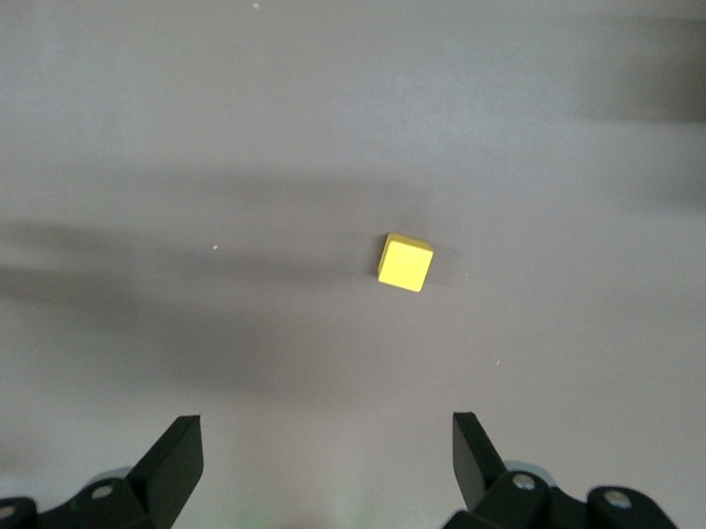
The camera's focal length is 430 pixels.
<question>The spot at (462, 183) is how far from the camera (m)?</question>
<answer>0.496 m</answer>
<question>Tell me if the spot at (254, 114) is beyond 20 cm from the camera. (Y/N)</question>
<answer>Y</answer>
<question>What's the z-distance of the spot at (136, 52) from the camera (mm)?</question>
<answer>473 mm</answer>
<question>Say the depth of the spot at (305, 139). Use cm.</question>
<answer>49.0 cm</answer>
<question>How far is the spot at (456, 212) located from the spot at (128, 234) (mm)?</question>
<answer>404 mm</answer>
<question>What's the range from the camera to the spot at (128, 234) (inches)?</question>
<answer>20.9 in</answer>
